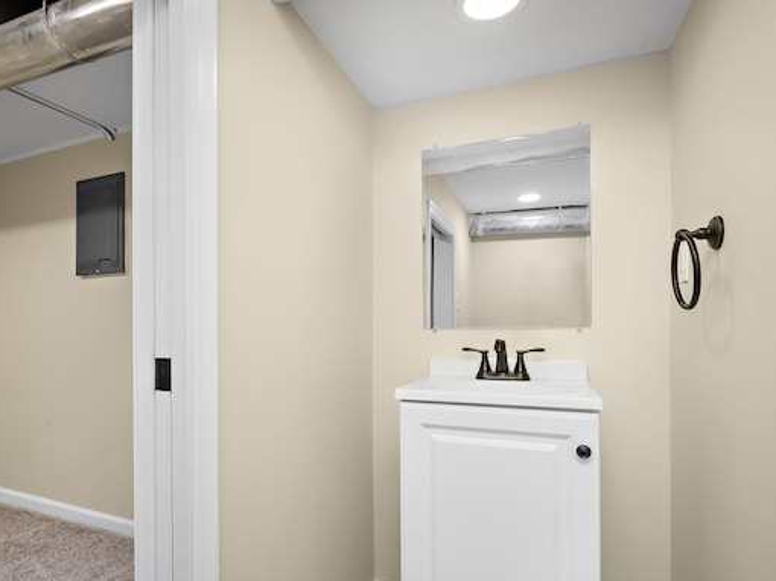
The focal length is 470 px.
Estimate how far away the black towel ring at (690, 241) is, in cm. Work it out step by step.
Edges: (720, 215), (681, 307)
True size ≈ 26.1 cm
Size in the image = √((720 - 681)² + (307 - 215)²) = 100 px
Distance = focal length · true size / size in the image = 470 · 26.1 / 100 = 122.7 cm
